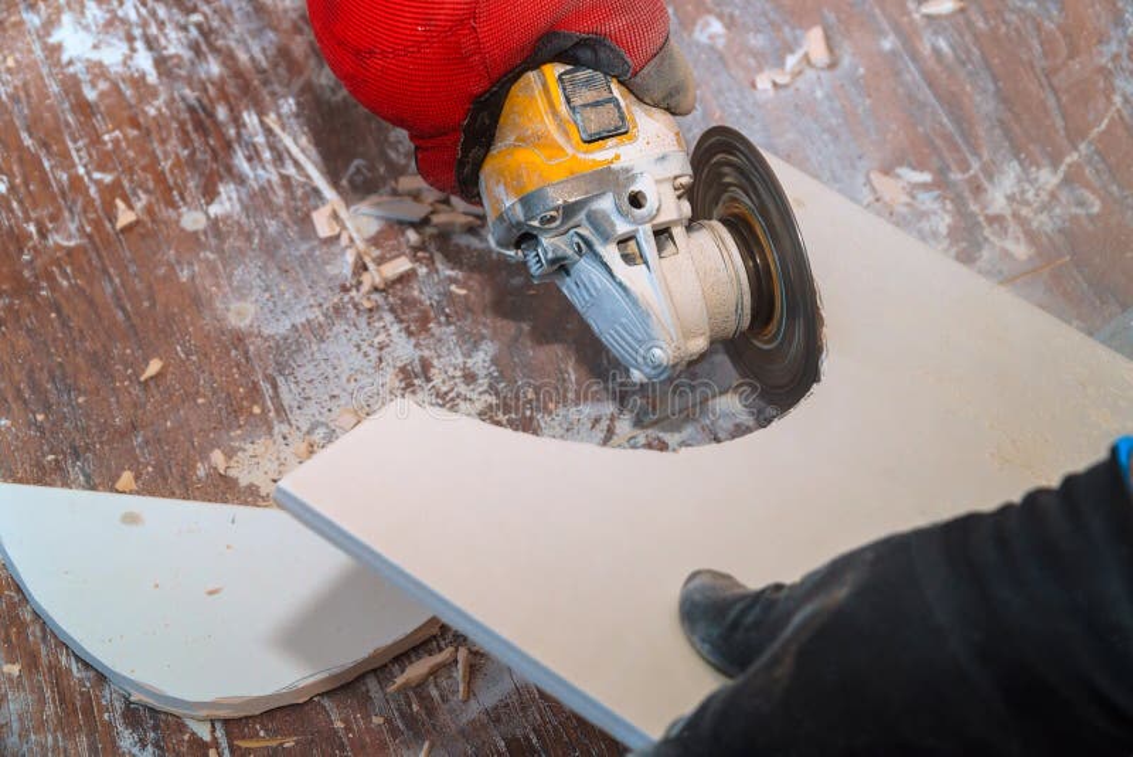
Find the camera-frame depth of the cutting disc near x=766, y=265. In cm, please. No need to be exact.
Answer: 51 cm
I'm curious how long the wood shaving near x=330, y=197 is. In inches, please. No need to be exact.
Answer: 4 in
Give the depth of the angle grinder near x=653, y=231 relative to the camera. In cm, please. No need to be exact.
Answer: 50 cm
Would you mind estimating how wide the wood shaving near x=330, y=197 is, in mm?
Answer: 6 mm
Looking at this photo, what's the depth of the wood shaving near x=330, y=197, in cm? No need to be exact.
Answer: 60 cm
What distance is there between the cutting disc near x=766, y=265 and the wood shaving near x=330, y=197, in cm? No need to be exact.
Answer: 22 cm
